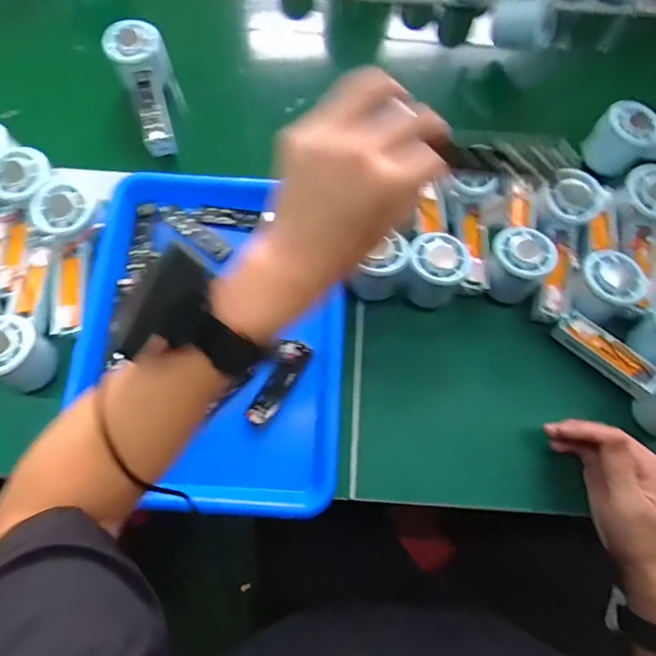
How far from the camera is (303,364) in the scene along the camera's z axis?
18.34 inches

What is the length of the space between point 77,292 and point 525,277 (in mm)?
437

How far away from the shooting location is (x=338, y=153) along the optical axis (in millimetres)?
256

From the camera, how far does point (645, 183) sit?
0.480m

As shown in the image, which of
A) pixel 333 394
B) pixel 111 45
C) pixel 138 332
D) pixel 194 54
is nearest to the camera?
pixel 138 332

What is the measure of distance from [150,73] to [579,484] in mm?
627

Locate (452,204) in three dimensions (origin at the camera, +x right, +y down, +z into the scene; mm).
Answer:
(131, -130, 496)

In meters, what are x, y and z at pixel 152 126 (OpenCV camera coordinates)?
(-0.200, -0.228, 0.536)

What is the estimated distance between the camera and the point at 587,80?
75.8 cm

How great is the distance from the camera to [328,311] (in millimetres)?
470

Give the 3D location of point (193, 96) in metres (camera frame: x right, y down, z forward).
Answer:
(-0.239, -0.412, 0.840)

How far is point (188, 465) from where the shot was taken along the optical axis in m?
0.433

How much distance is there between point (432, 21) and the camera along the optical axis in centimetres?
70.0

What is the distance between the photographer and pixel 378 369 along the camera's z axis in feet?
1.798

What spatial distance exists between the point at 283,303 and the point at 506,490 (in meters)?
0.337

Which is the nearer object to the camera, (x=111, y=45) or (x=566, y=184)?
(x=566, y=184)

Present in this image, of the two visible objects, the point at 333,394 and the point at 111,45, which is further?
the point at 111,45

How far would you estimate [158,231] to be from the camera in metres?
0.510

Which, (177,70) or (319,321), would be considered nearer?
(319,321)

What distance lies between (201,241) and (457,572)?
1.510ft

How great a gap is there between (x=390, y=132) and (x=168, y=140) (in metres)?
0.354

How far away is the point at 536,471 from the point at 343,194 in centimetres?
34.3

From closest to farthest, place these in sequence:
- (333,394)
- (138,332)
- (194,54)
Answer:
(138,332), (333,394), (194,54)
